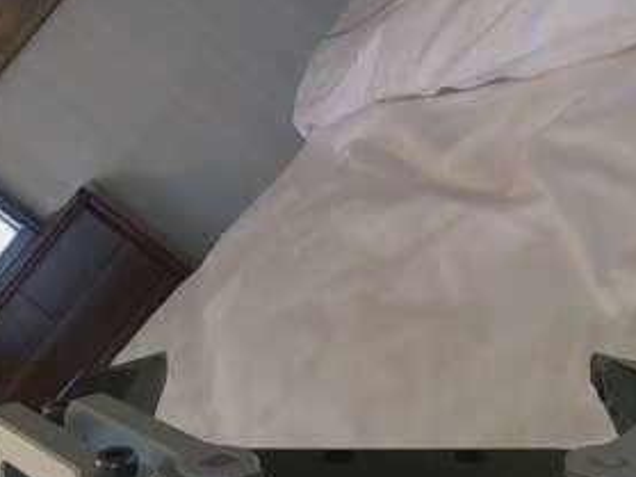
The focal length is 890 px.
Tell me the distance from the camera to the point at x=5, y=1.
Answer: about 10.9 feet
Depth-wise, how much farther is the point at x=208, y=78 than the point at x=365, y=94?
Answer: about 7.7 feet
Please tell me the depth of the point at x=345, y=55 as seen from the camera.
Answer: about 4.2 feet
Measure how far the point at x=87, y=138 and the point at x=5, y=254 are from each other.
Answer: about 1.7 feet
Let me know the depth of the point at x=256, y=112.
Answer: about 11.6 feet
